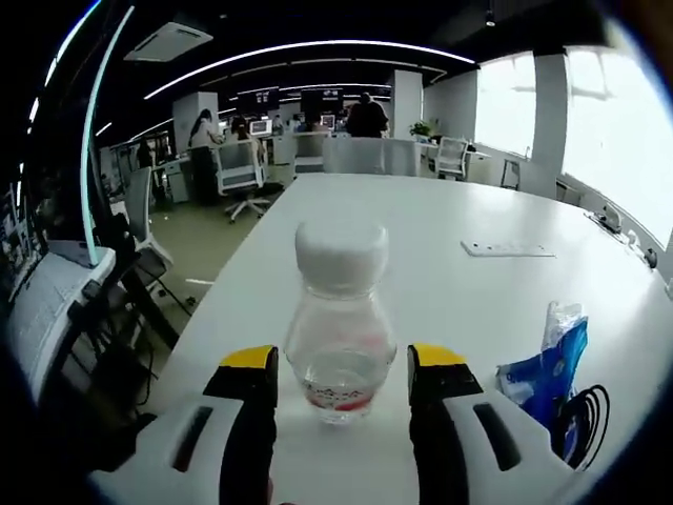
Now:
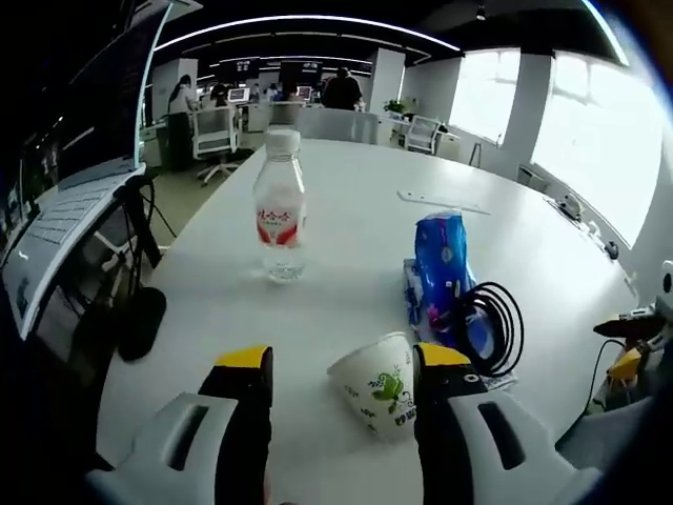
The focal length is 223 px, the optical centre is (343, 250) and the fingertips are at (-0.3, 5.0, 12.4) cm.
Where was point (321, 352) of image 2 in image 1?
out of view
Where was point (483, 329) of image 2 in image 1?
[573, 431]
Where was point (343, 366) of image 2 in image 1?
out of view
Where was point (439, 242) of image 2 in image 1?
[554, 359]
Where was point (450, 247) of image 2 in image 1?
[564, 360]
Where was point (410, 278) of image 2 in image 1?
[504, 386]
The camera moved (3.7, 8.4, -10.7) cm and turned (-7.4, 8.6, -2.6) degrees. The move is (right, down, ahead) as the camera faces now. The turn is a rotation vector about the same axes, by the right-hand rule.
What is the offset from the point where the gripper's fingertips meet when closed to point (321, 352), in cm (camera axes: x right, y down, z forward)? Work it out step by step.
In image 1: out of view, so can't triangulate
Depth by eye: about 20.4 cm
Right of the camera: about -2.2 cm
Down from the camera: about 10.2 cm
Offset = (right, down, depth) - fingertips = (-2.2, 10.2, 20.4) - (-0.3, 5.0, 12.4) = (-1.9, 5.2, 8.0) cm
Between the fingers? no
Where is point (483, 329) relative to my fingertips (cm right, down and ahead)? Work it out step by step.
In image 1: (573, 431)
Lens distortion: too large to triangulate
Depth by eye: about 21.7 cm
Right of the camera: about 16.8 cm
Down from the camera: about 9.6 cm
Offset = (right, down, depth) - fingertips = (16.8, 9.6, 21.7) - (-0.3, 5.0, 12.4) = (17.1, 4.6, 9.3) cm
Between the fingers? no
